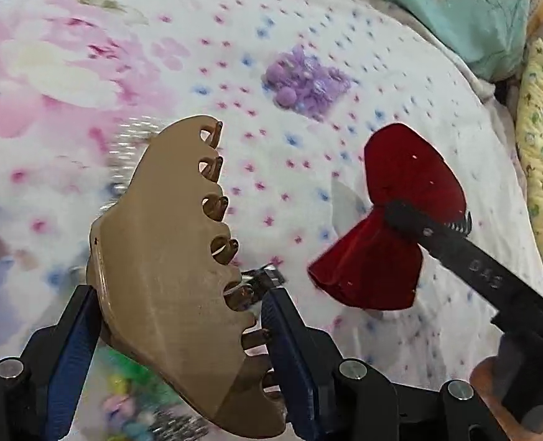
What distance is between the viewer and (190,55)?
0.290 metres

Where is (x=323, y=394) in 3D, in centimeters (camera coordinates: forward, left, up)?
(7.8, -1.3, -3.8)

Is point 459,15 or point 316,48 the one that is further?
point 459,15

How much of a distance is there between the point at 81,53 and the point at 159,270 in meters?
0.199

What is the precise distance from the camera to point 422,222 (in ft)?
0.762

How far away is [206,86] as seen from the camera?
0.286 meters

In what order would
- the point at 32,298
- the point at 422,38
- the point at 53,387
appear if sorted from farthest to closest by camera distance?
the point at 422,38 → the point at 32,298 → the point at 53,387

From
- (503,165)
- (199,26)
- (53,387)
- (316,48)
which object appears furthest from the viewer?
(503,165)

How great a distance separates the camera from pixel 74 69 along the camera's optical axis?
212 millimetres

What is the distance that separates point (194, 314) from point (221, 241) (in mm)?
26

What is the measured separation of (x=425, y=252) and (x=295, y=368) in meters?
0.282

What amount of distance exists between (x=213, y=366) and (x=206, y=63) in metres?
0.260

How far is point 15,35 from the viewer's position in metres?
0.190

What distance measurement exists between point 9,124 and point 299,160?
0.209 m

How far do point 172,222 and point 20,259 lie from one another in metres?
0.108

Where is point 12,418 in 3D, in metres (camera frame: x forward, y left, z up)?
(0.055, 0.047, -0.041)

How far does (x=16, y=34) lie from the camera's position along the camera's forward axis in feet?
0.625

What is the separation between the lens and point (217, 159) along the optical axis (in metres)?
0.134

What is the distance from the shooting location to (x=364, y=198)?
319 mm

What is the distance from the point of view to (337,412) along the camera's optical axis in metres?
0.075

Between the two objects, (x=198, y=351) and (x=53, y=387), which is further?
(x=198, y=351)

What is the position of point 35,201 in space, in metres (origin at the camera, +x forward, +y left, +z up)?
(0.174, 0.122, 0.009)

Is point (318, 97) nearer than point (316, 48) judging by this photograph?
Yes
